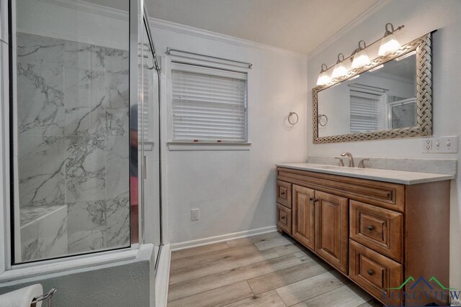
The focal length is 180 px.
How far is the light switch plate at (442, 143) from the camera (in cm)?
117.9
